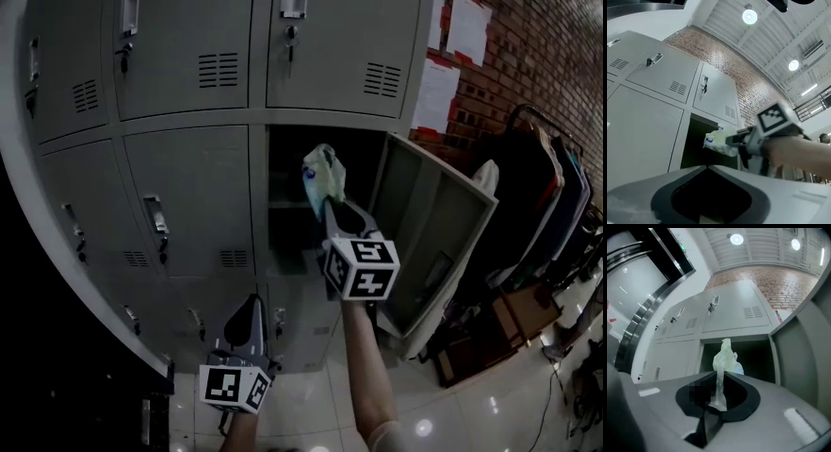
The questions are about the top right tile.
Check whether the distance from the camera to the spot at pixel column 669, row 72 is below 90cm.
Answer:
Yes
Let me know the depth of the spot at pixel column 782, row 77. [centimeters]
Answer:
445.5cm
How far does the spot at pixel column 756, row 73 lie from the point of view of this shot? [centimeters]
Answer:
314.1cm
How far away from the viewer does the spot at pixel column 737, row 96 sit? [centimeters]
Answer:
65.7cm
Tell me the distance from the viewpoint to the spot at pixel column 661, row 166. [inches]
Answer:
8.4in
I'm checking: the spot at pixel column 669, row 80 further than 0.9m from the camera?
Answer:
No
